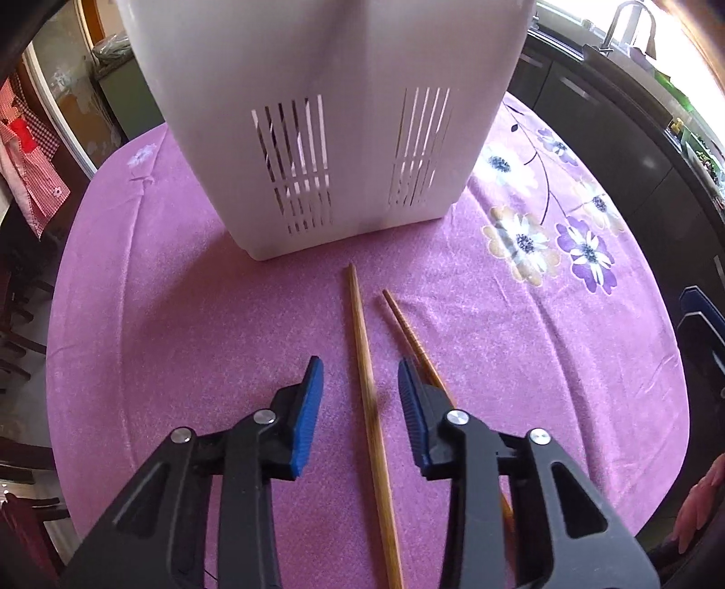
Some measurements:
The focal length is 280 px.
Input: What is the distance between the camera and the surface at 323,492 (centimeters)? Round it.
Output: 11
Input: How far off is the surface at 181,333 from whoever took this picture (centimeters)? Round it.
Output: 14
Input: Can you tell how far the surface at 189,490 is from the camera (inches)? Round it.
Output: 2
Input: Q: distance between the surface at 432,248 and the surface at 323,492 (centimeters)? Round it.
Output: 15
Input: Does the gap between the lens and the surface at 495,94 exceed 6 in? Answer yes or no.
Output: No.
